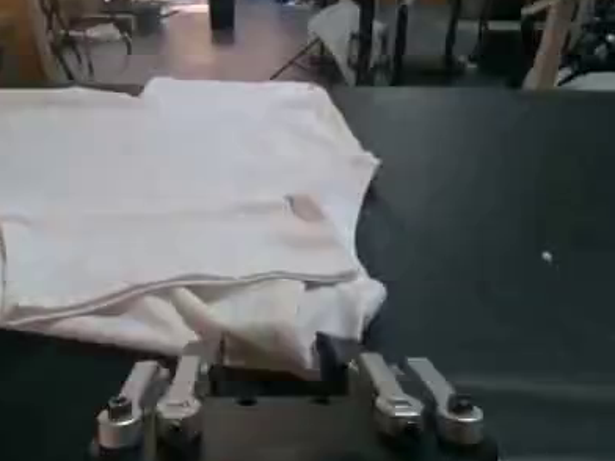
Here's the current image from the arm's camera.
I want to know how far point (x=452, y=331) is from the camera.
25.9 cm
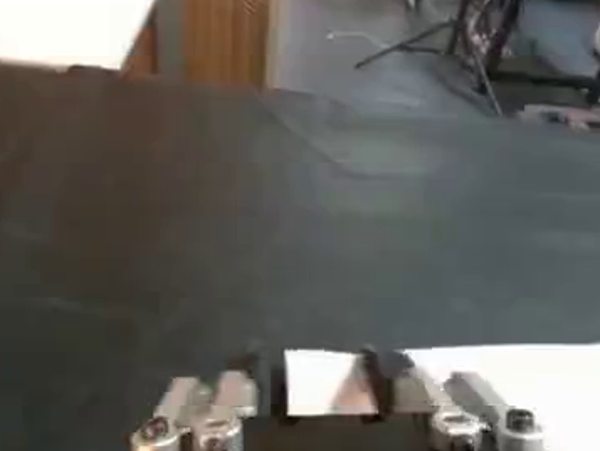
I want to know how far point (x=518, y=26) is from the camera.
299.3 cm
